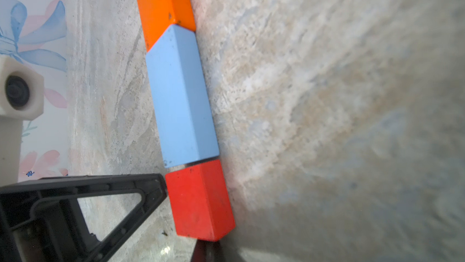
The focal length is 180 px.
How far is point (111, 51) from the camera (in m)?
0.176
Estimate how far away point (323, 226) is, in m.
0.061
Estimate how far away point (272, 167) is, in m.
0.072
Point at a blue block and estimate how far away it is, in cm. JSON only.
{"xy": [182, 108], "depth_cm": 8.5}
